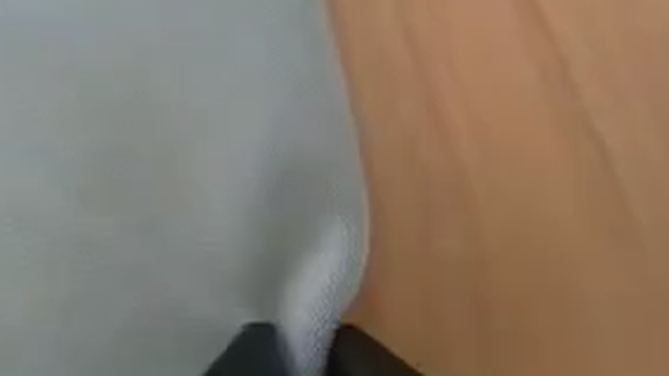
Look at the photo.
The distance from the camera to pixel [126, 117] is 11cm.
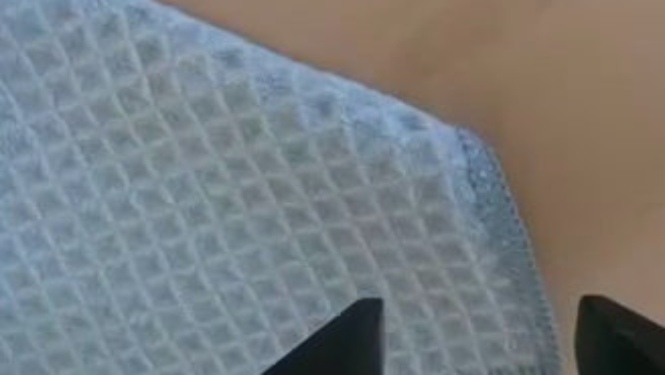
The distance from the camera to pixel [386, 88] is 13cm.
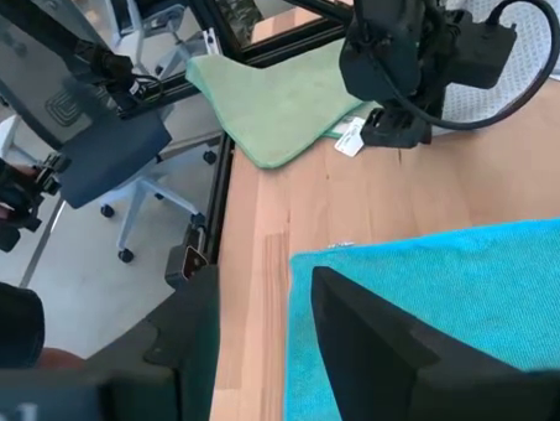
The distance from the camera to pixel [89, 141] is 173cm.
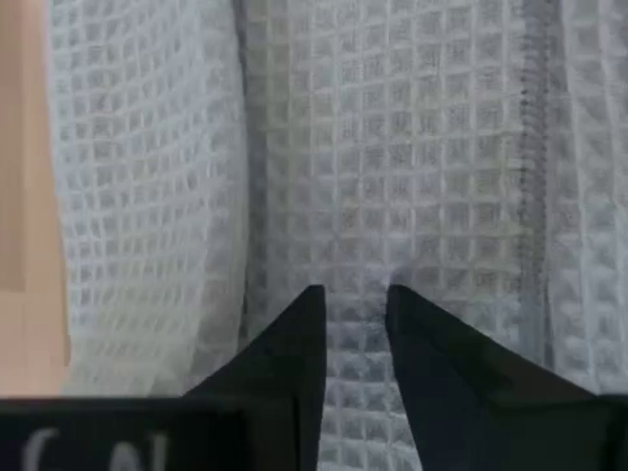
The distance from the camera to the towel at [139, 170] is 14cm.
